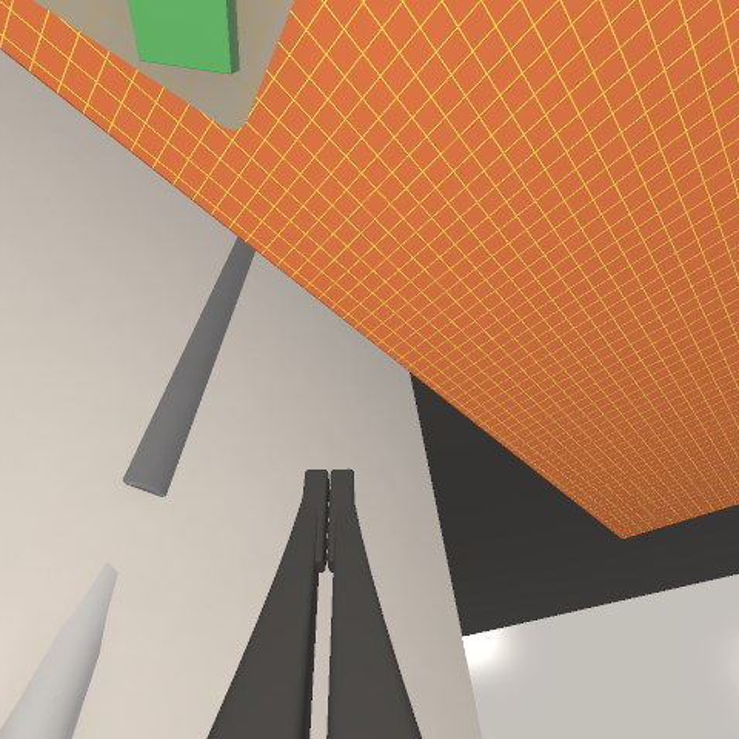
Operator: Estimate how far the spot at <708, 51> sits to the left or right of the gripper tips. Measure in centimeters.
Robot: 20.4 centimeters to the right
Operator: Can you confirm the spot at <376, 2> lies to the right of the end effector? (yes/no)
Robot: yes
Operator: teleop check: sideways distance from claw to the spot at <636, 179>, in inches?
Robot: 7.8 inches to the right
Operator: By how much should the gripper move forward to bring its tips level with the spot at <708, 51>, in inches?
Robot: 8.6 inches
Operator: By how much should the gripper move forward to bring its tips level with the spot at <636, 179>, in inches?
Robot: 8.5 inches
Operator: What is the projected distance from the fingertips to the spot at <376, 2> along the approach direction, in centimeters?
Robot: 21.3 centimeters
